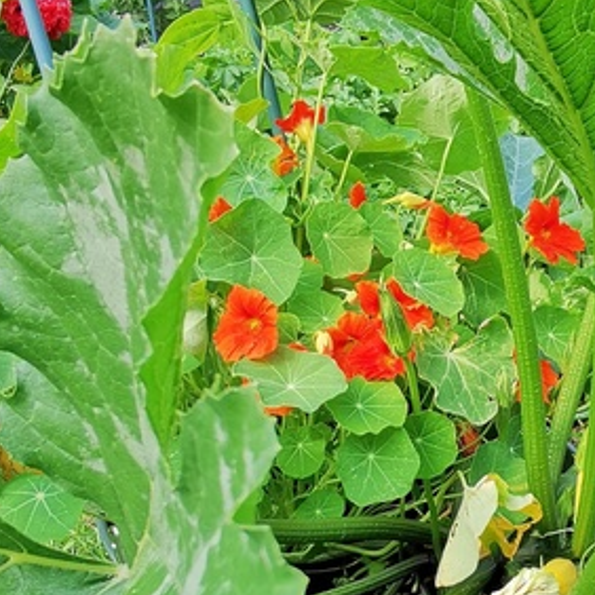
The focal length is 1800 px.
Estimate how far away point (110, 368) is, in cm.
117.4
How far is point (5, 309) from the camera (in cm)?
121.7
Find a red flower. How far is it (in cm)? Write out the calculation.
Pixel: (361, 349)
Opposite edges: (334, 323), (397, 376)
Size in the image = sqrt((397 - 334)^2 + (376 - 323)^2) = 82 px
Actual size ≈ 6.8 cm
Depth = focal length * actual size / size in the image = 1800 * 6.8 / 82 = 149.3 cm
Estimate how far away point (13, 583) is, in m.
1.268
